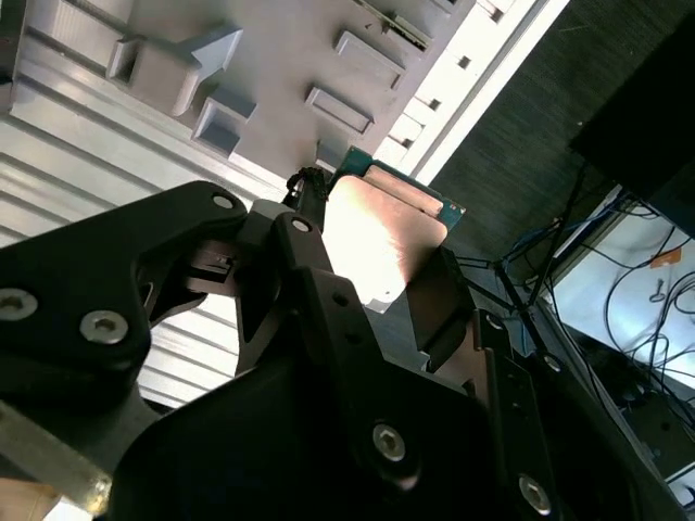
Q1. closer one? the cpu at <375, 232> / pixel <637, 491>
A1. pixel <637, 491>

Q2. Which one is closer to the lens, pixel <516, 242> or pixel <24, 63>, in this image?
A2. pixel <24, 63>

Q3. dist pixel <260, 422> to the cpu at <375, 232>? Give it in cm.
A3. approximately 9.1 cm

Q4. Depth reading at pixel <186, 233>? Give it in cm.
A4. approximately 9.3 cm

